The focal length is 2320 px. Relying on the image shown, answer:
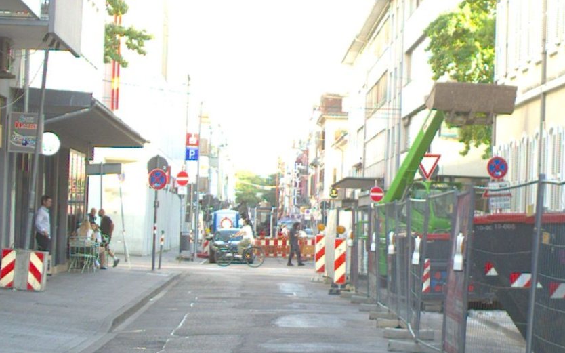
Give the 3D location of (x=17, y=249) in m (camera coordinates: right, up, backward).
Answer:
(-5.07, -1.40, -44.48)

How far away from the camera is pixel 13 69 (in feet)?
131

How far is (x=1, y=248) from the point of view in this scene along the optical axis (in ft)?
138

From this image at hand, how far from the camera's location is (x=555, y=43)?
57.6 metres

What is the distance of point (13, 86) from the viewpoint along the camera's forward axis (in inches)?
1573

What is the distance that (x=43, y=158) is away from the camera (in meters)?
44.5

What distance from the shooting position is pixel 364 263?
174 feet

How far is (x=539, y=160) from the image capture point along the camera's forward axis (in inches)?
2379

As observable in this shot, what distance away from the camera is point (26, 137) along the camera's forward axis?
4457 centimetres

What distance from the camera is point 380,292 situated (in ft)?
163
